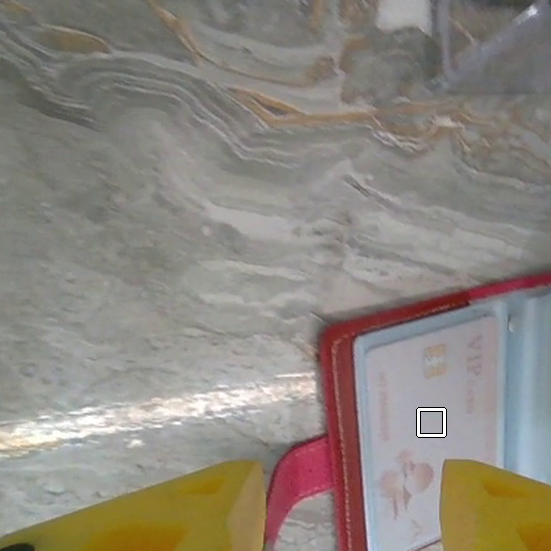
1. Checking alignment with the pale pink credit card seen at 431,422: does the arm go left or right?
From what I can see, right.
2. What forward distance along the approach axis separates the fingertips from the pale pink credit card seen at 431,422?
Approx. 3.7 inches.
